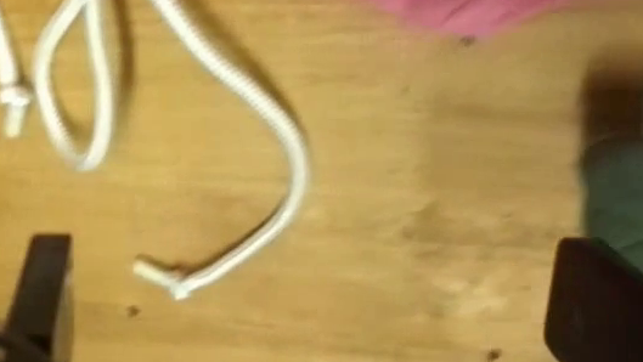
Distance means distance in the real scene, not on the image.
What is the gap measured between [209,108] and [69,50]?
2.24 inches

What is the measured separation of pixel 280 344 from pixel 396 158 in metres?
0.116

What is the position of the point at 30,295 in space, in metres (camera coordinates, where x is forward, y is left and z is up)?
(0.128, 0.043, -0.017)

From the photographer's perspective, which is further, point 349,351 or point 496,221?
point 349,351

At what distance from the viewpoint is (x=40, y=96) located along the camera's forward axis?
1.077ft

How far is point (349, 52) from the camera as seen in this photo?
306 mm

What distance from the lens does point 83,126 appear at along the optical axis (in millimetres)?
342

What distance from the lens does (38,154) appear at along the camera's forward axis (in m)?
0.354

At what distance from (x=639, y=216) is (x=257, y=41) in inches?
5.08

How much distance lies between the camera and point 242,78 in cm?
30.4

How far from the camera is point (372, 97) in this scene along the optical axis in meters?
0.316

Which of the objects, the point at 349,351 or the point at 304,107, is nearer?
the point at 304,107

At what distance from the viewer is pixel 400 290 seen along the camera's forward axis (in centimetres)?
37.0

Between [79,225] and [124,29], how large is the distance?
103 mm

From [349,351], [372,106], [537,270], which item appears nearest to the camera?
[372,106]

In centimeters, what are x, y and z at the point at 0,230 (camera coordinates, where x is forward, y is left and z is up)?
(38.5, 14.4, -2.3)

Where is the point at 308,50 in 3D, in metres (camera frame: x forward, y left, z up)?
(0.308, 0.005, 0.045)

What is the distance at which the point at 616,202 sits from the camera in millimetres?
281

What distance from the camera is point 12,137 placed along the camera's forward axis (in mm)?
350

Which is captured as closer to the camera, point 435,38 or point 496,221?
point 435,38

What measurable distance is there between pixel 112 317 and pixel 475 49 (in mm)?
211

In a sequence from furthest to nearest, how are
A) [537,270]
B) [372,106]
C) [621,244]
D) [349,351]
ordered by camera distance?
[349,351], [537,270], [372,106], [621,244]

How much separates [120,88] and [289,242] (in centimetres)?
9.3
